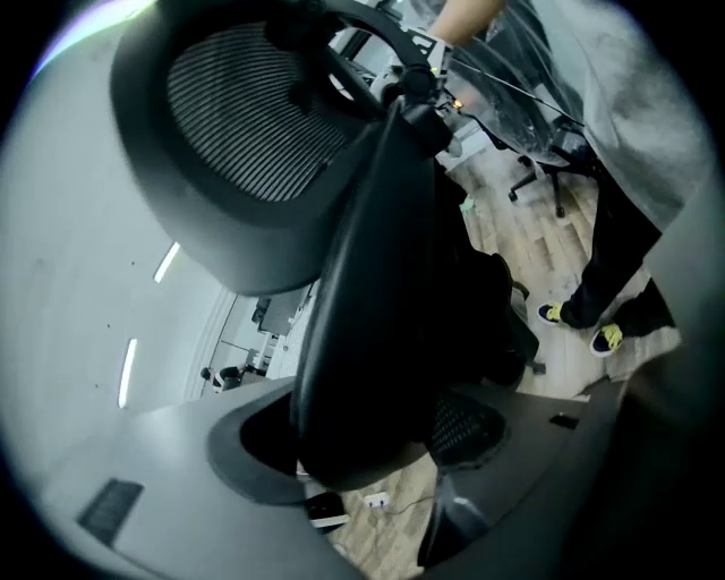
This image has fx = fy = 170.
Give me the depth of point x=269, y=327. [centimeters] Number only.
132.5

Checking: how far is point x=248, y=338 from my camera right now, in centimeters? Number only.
375.8

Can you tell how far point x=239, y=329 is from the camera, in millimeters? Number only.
3683

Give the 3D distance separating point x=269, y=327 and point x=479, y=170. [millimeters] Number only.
2504

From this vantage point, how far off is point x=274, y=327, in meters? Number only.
1.342

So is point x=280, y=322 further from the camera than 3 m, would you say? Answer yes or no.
no

